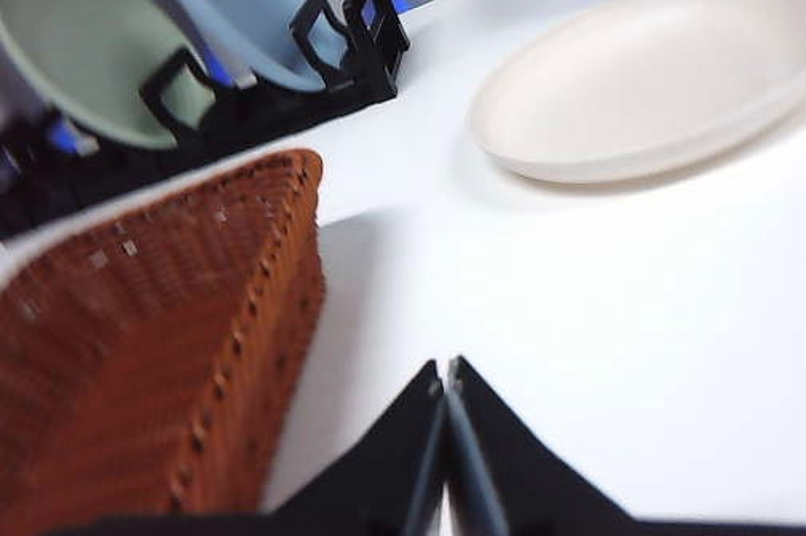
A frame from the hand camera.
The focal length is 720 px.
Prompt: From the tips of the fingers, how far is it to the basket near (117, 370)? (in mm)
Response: 326 mm.

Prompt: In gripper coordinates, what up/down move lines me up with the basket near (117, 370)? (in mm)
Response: Down 136 mm.

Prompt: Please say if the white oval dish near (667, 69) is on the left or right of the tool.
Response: Right.

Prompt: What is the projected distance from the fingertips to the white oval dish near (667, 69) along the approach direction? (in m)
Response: 0.321 m.

